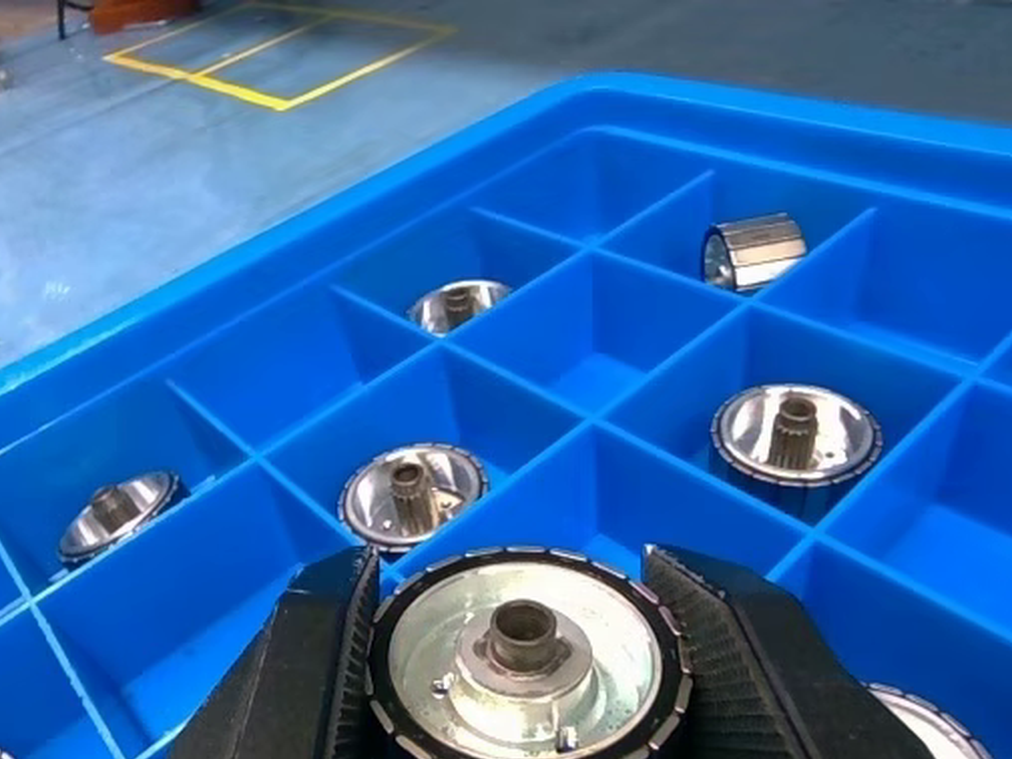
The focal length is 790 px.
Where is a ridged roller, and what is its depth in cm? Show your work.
Position in the image: (525, 713)
Opposite edges: (380, 722), (681, 722)
Size in pixels = 681 - 380 = 301 px
Actual size ≈ 2.9 cm
Distance = focal length · actual size / size in pixels = 790 · 2.9 / 301 = 7.6 cm
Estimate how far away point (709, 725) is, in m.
0.077
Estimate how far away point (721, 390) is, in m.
0.201
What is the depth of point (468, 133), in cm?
24.6
